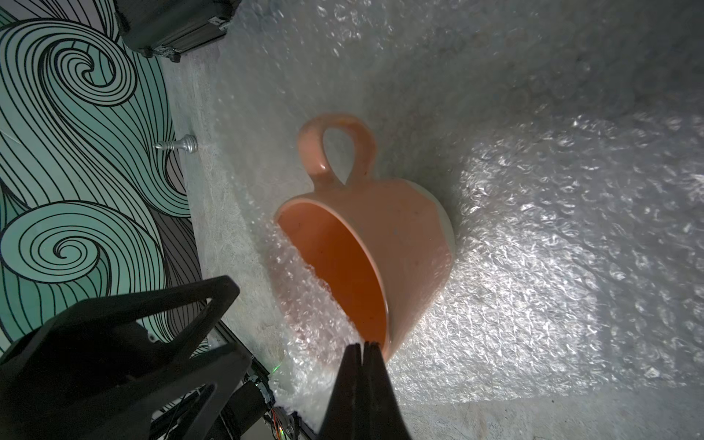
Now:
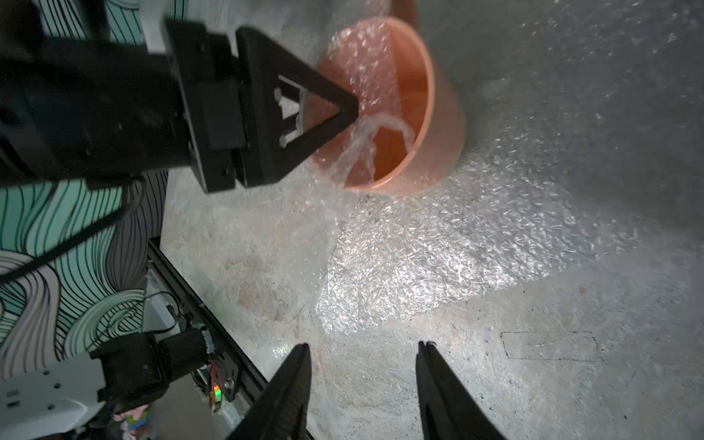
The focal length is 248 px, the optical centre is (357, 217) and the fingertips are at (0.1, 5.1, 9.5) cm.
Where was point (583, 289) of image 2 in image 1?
[625, 413]
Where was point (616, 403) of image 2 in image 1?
out of view
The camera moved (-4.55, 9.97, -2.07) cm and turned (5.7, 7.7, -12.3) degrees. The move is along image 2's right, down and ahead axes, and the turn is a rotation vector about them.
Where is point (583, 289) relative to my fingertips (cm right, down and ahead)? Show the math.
In image 1: (625, 413)
Lens distortion: small
Corrected for the turn = (625, 413) rotated by (-5.7, -7.7, 12.3) degrees = (535, 479)
Shift in y = 479 - 289 = 190 px
Pixels from centre = 479 - 217 = 262 px
Depth = (focal length × move down - pixels from centre × move ahead) / shift = (248 × 9.97 - 262 × (-2.07)) / 190 = (2472.56 - (-542.34)) / 190 = 3014.9 / 190 = 15.9 cm
Right of the camera ≈ 14.5 cm
Down from the camera ≈ 4.3 cm
Offset = (right, down, depth) - fingertips = (14.5, 4.3, 15.9) - (0.1, 5.1, 9.5) = (14.4, -0.8, 6.4) cm
Between the fingers? no
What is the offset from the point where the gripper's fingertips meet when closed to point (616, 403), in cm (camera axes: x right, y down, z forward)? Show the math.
In image 1: out of view, so can't triangulate
Depth ≈ 15.7 cm
Right of the camera ≈ 16.4 cm
Down from the camera ≈ 11.1 cm
Offset = (right, down, depth) - fingertips = (16.4, 11.1, 15.7) - (0.1, 5.1, 9.5) = (16.3, 6.0, 6.2) cm
Between the fingers? no
